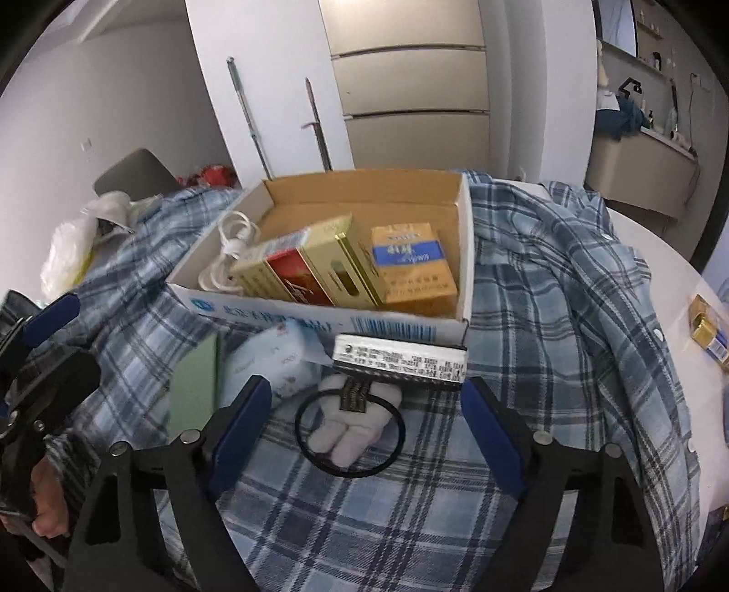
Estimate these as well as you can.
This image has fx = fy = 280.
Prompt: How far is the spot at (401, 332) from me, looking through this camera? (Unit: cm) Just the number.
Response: 16.0

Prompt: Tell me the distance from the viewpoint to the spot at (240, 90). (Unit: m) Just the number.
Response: 1.165

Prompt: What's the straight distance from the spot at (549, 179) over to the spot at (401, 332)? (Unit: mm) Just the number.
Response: 1219

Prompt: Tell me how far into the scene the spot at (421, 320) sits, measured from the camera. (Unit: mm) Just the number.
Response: 146

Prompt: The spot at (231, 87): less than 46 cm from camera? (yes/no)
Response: No.

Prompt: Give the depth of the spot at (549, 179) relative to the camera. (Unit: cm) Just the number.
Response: 92.0

